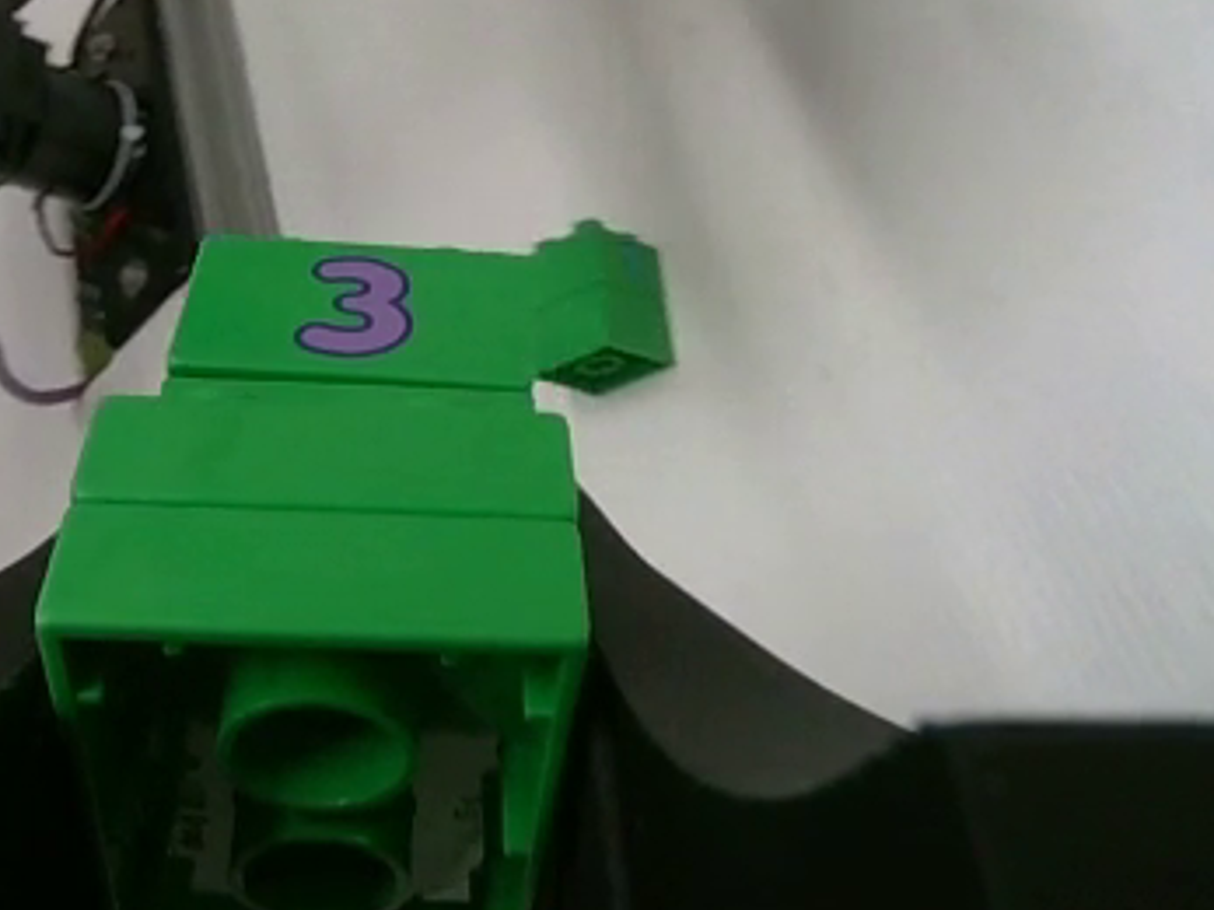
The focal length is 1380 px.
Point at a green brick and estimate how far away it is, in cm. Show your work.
Location: (215, 439)
Edges: (90, 439), (569, 457)
Span in the image = sqrt((569 - 90)^2 + (457 - 439)^2) = 479 px
True span ≈ 3.2 cm
Depth = focal length * true span / span in the image = 1380 * 3.2 / 479 = 9.2 cm
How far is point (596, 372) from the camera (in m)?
0.408
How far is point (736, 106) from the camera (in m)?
0.411
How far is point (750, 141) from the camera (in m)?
0.404
